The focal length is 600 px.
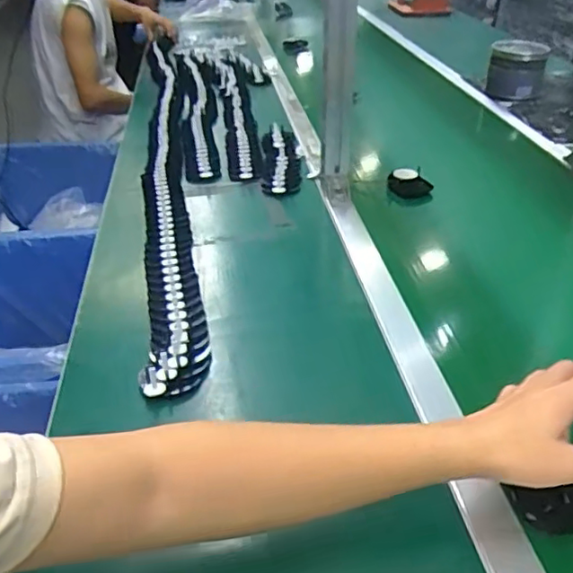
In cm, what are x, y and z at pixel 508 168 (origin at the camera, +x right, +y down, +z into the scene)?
(56.5, -30.0, 151.9)

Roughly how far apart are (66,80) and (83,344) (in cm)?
88.3

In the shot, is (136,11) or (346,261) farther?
(136,11)

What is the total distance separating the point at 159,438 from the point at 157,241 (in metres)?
0.499

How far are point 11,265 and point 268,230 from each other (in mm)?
622

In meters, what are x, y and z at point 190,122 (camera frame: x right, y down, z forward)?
(-0.197, -0.337, 1.230)

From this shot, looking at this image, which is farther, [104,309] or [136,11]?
[136,11]

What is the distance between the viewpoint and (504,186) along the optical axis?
62.56 inches

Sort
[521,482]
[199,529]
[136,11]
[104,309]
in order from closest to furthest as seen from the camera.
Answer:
[199,529] → [521,482] → [104,309] → [136,11]

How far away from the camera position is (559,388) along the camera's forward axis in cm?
45.4

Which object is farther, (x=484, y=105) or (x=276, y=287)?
(x=484, y=105)

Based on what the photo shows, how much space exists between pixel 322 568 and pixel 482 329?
5.039ft

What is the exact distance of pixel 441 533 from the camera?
1.467ft

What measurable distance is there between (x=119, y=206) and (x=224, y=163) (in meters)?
0.273

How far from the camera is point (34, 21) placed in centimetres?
162.2

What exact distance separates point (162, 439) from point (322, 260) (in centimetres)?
45.2

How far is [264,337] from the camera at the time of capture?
0.689 metres

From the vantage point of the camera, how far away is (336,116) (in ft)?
3.094

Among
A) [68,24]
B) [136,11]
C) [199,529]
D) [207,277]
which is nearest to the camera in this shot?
[199,529]

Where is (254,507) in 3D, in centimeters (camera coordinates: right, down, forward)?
(-2.1, 14.5, 39.0)

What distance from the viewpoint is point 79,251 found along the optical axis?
4.007 feet

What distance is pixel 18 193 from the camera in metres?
1.596

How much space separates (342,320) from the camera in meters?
0.722
